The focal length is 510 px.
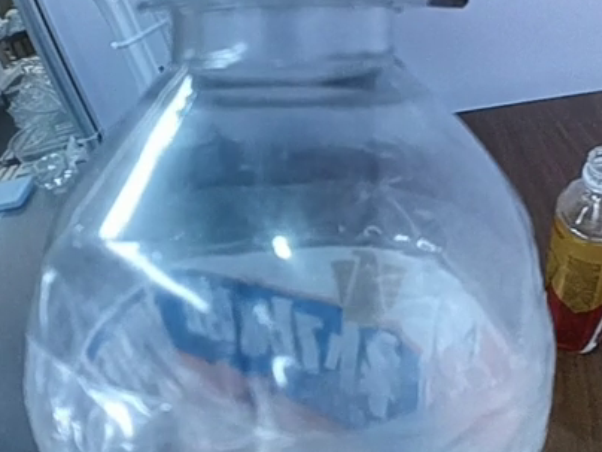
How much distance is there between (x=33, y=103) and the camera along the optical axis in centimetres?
91.7

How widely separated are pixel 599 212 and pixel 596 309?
0.284ft

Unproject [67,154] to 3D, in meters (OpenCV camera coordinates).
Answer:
(-0.392, -0.115, 0.782)

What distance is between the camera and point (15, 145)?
2.859 feet

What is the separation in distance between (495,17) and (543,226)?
0.315 metres

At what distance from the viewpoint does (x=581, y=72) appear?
66.9 centimetres

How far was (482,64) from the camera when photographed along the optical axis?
67.3 cm

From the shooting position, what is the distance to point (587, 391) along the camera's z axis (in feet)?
1.156

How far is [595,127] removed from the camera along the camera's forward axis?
22.76 inches

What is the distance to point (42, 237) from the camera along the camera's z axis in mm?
674

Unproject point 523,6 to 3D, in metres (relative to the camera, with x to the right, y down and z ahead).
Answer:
(0.311, -0.297, 0.607)

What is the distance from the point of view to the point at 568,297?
34.1 centimetres

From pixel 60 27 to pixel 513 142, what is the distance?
655 millimetres

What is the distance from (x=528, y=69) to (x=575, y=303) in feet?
1.505

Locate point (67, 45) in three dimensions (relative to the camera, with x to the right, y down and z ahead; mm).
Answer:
(-350, -265, 667)

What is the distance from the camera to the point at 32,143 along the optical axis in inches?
33.38
